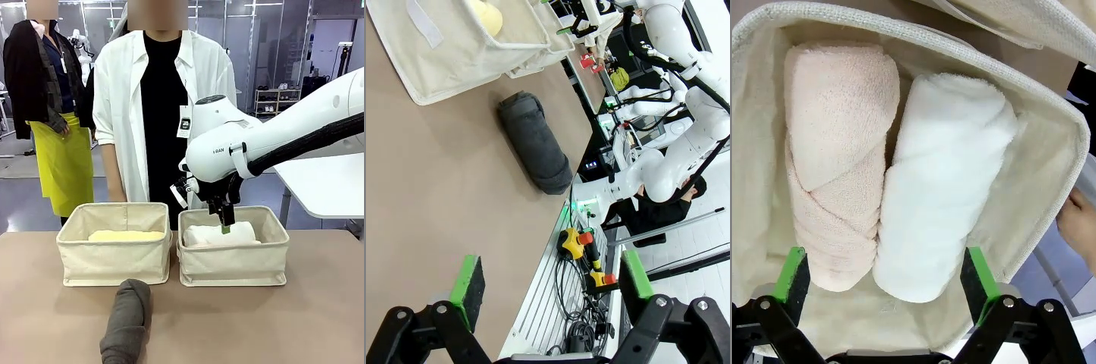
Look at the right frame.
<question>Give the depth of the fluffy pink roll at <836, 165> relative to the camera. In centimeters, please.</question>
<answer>I'd estimate 16.6 centimeters.</answer>
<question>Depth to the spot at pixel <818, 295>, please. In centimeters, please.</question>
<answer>I'd say 27.5 centimeters.</answer>
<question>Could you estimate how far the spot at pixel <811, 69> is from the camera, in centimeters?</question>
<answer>13.4 centimeters.</answer>
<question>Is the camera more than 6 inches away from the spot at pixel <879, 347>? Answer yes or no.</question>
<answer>Yes.</answer>
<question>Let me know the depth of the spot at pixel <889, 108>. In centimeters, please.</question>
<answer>Somewhere near 16.1 centimeters.</answer>
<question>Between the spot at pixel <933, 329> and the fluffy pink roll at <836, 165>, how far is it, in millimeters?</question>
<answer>The distance is about 225 millimeters.</answer>
